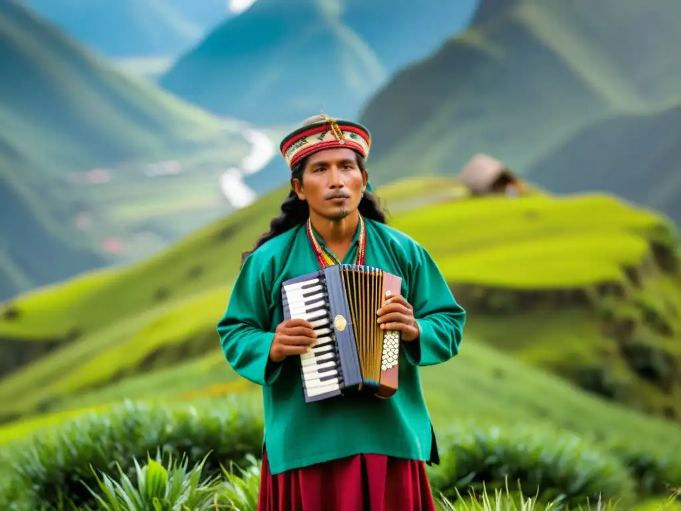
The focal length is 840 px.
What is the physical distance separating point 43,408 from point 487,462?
34.6 meters

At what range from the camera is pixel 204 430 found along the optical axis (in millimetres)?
8547

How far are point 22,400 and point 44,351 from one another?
962 inches

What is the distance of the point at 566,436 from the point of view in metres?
9.84

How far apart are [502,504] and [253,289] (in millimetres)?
2564

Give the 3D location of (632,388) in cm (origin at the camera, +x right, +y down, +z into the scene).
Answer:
(1070, 488, 3077)

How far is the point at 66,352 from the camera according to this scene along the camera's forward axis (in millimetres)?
58938

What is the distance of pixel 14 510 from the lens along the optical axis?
7.98m

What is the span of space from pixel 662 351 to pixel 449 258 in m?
11.6

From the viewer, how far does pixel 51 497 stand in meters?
8.09

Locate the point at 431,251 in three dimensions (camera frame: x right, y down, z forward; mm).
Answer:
(4899, -196, 45031)

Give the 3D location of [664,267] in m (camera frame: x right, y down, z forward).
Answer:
(17.42, 0.63, 45.16)

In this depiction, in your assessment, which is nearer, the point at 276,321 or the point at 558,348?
the point at 276,321

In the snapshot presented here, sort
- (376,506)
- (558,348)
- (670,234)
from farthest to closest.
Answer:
(670,234)
(558,348)
(376,506)

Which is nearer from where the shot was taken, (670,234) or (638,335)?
(638,335)

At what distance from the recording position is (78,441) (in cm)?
825

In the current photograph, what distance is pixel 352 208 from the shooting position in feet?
16.1

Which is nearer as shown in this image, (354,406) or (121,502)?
(354,406)

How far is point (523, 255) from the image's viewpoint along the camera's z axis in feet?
131

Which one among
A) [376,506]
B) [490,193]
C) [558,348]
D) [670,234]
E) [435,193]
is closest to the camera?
[376,506]

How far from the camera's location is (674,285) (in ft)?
143

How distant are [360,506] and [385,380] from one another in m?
0.78

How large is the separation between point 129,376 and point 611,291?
23381 millimetres
